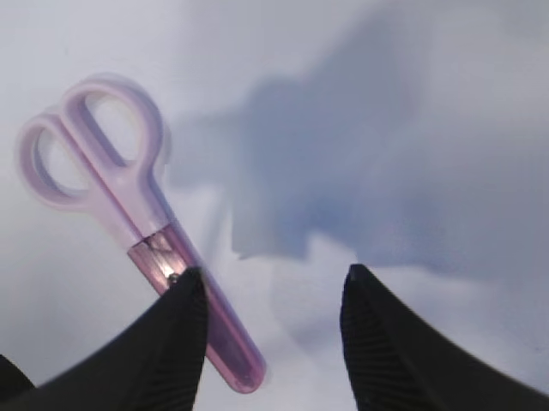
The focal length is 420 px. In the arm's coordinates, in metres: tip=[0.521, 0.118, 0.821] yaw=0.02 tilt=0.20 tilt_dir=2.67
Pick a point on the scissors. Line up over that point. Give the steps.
Scissors: pixel (123, 197)
Where the gripper would land: (284, 237)
Error right in the picture ≈ -0.059 m
Error up in the picture ≈ 0.011 m
Picture right, in the arm's axes = (cos(yaw), sin(yaw)) = (cos(0.02), sin(0.02)) = (1.000, 0.020)
Picture up, in the arm's axes = (-sin(yaw), cos(yaw)) = (-0.020, 1.000)
Move = error right * picture right + error up * picture up = -0.059 * (1.000, 0.020) + 0.011 * (-0.020, 1.000) = (-0.059, 0.010) m
New position = tip + move = (0.521, 0.118) + (-0.059, 0.010) = (0.462, 0.128) m
Length of the move = sqrt((-0.059)^2 + 0.010^2) = 0.060 m
Lined up before the move (within 0.02 m)? 0.060 >= 0.02, so no
